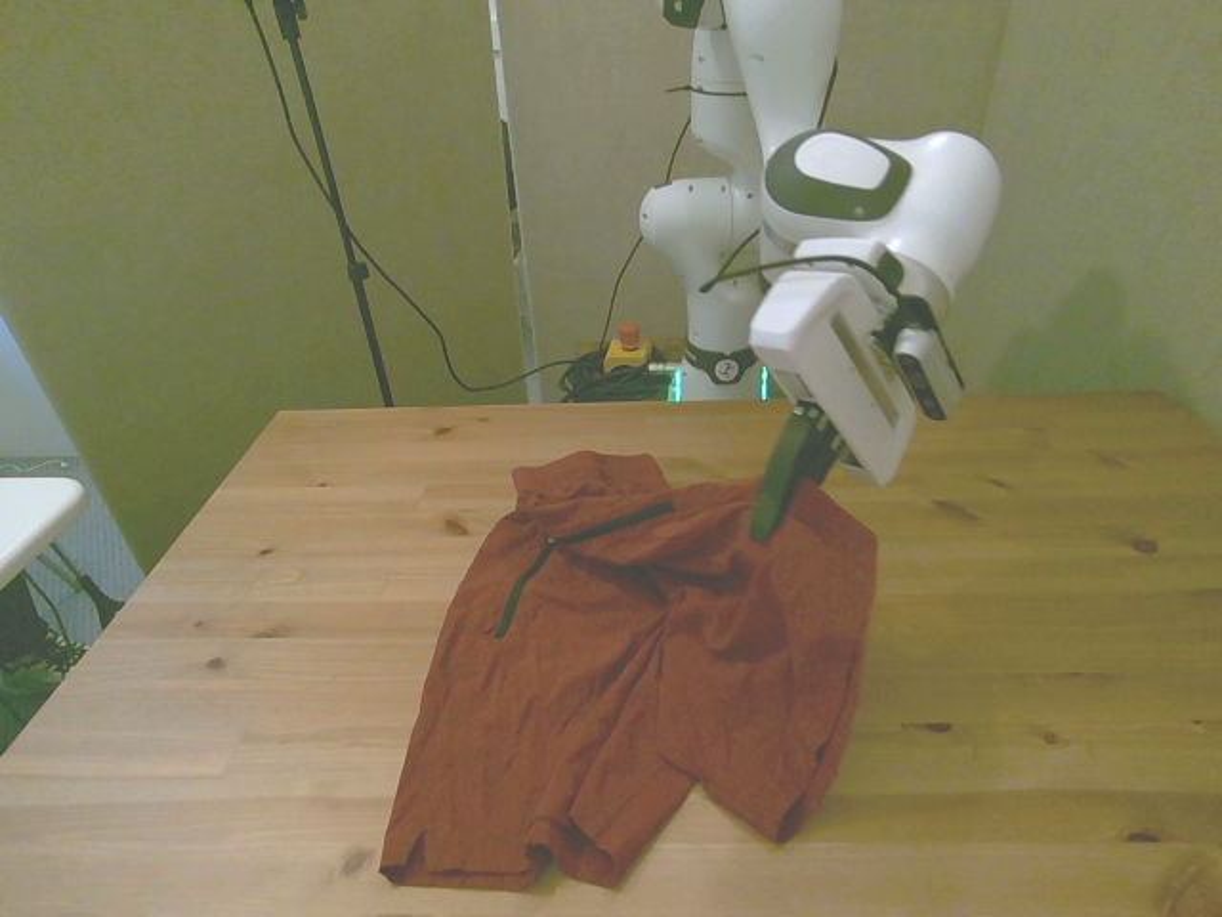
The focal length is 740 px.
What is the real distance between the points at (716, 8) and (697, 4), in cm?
2.2
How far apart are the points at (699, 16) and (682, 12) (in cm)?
2.1
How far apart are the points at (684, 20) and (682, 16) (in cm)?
0.8
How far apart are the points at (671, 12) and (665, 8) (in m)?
0.008
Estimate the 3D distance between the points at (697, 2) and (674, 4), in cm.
2.5
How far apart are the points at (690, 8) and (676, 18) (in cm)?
2.5
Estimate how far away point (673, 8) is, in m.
0.811
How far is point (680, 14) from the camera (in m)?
0.817
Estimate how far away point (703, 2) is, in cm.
80.2
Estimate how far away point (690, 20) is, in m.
0.826
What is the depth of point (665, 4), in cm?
81.3
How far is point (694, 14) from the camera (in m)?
0.815
